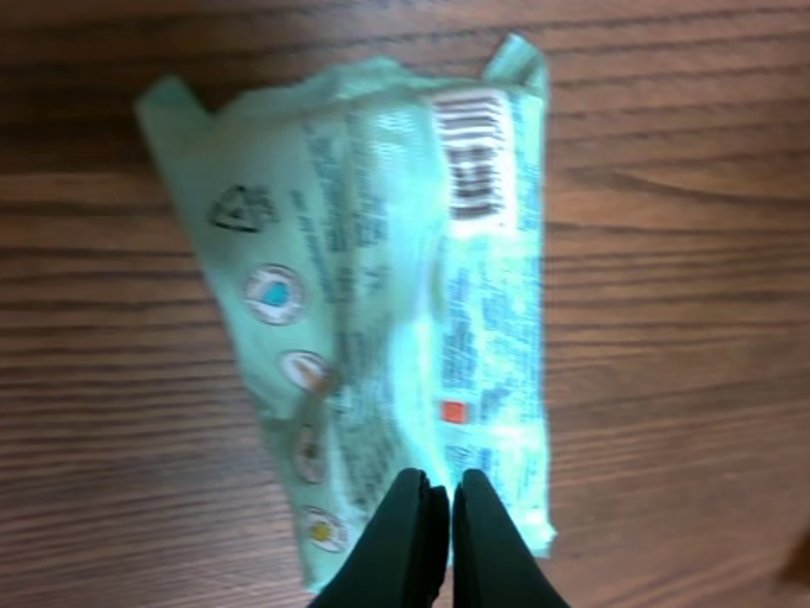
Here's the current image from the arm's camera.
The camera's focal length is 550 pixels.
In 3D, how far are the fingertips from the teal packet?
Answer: About 63 mm straight-line.
